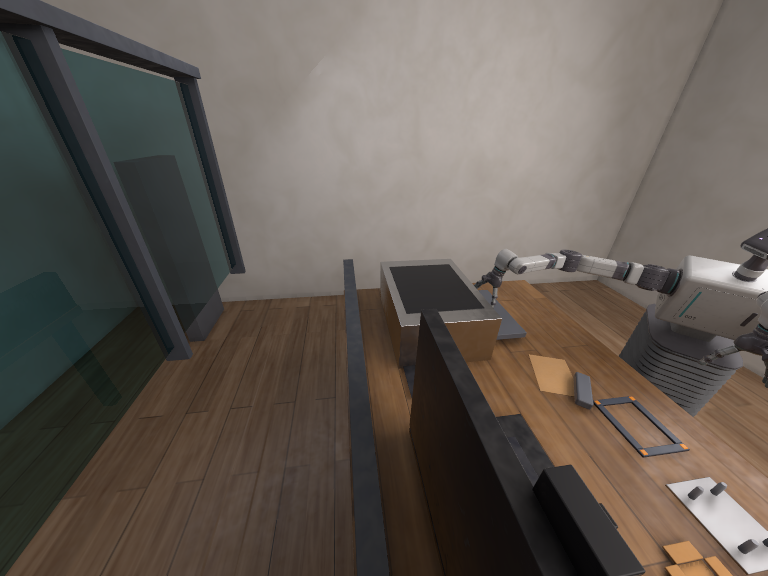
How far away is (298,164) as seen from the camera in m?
2.460

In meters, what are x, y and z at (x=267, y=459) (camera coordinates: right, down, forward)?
(-0.670, 0.986, 1.598)

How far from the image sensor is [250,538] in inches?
50.84

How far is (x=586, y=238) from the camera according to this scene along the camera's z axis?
327.9 cm

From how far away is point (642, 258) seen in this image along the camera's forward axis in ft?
10.005

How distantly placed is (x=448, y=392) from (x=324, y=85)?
2.528 m

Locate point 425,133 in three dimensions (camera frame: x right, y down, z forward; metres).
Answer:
(0.370, -1.379, 2.482)

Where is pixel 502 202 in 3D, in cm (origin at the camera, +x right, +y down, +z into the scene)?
(123.9, -89.4, 290.8)

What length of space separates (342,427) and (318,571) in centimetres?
66.6

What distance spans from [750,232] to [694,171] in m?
0.714

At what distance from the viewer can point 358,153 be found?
2485mm

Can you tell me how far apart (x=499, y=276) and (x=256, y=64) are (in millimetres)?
2341

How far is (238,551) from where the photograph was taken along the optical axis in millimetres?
1251

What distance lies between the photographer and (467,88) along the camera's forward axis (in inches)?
92.83

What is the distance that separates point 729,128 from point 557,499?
3.688 meters

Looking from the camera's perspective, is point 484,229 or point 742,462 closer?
point 742,462

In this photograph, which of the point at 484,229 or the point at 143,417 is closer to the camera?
the point at 143,417

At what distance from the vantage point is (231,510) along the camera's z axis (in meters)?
1.384

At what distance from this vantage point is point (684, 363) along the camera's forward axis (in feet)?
4.178

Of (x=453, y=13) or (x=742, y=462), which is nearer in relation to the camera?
(x=742, y=462)

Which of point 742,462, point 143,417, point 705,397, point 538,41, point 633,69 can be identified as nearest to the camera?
point 742,462

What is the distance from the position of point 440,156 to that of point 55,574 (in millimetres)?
3413

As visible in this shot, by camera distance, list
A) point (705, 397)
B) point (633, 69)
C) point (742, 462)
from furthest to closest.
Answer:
1. point (633, 69)
2. point (705, 397)
3. point (742, 462)
